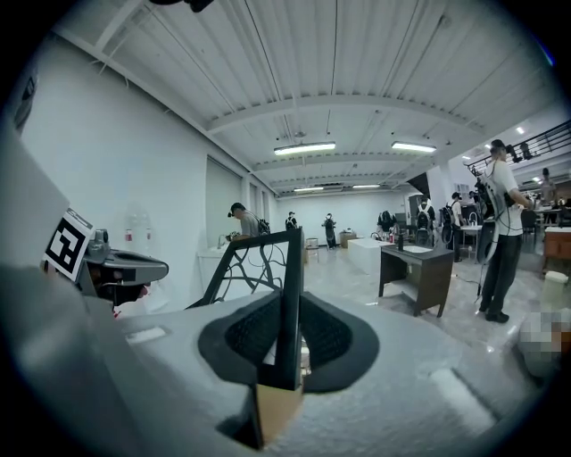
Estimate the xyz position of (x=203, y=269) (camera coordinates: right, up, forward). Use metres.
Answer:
(-1.287, -0.673, 1.737)

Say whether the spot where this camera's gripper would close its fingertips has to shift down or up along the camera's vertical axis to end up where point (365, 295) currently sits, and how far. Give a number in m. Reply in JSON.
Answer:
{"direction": "down", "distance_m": 1.041}

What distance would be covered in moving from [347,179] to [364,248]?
2.604 meters

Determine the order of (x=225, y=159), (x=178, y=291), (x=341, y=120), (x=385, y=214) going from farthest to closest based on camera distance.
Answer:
1. (x=385, y=214)
2. (x=225, y=159)
3. (x=341, y=120)
4. (x=178, y=291)

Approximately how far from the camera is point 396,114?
156.8 cm

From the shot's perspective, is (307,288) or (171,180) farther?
(307,288)

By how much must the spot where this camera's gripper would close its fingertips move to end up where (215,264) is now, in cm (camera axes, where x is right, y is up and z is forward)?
(-105.7, -52.6, 160.8)

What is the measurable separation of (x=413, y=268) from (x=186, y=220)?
116.91 inches

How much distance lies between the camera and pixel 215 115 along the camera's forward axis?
63.64 inches

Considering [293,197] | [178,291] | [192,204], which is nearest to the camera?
[178,291]

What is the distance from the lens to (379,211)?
14.698ft

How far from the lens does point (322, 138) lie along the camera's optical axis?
2.516 metres

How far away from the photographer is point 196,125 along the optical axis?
1494mm

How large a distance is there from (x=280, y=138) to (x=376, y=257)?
3110mm

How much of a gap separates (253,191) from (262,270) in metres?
4.379

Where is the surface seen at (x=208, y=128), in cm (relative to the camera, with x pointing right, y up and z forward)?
(-131.9, 152.3, 169.0)

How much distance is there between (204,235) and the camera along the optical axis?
1.941 meters

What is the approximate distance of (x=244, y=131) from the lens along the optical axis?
2.127 m

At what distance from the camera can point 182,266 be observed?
4.763 feet

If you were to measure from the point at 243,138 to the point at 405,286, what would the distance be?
366.2cm

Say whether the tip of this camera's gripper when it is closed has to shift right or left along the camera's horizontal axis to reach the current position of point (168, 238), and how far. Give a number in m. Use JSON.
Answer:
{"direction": "left", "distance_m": 1.463}

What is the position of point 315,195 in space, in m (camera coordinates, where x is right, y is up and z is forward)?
(0.869, 1.020, 4.724)

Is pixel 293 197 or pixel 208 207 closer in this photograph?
pixel 208 207

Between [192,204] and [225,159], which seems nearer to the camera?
[192,204]

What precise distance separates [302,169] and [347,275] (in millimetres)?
3133

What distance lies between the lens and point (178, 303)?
4.182ft

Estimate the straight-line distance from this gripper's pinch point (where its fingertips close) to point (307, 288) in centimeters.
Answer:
239.5
